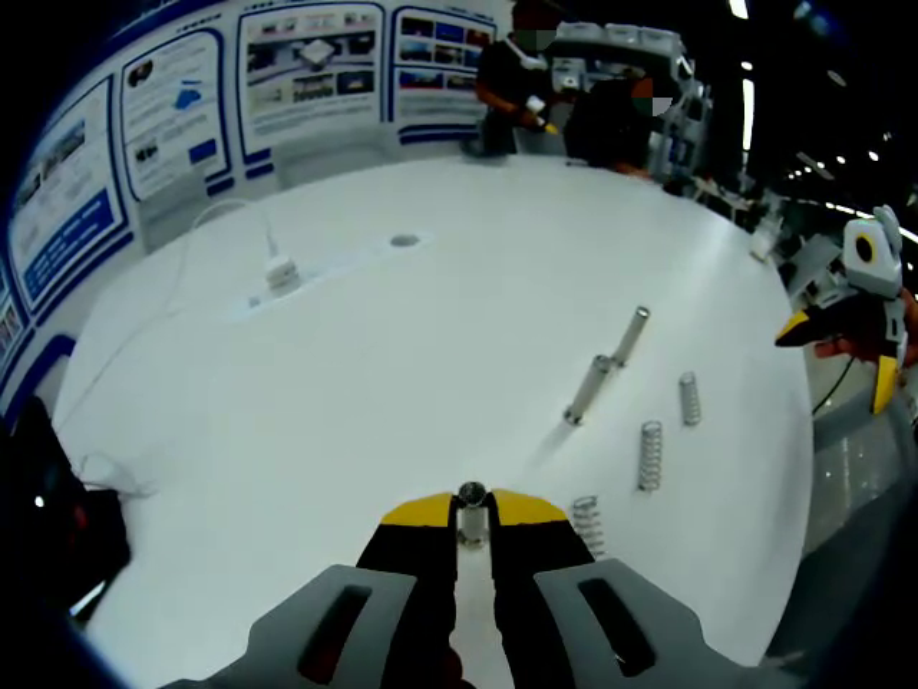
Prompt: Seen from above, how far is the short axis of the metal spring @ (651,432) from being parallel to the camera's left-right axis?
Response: 17°

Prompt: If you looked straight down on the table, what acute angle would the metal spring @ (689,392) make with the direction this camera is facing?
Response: 14°

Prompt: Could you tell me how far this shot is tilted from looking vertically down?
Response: 46°

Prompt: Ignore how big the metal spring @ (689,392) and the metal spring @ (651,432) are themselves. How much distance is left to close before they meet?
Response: 3.2 cm

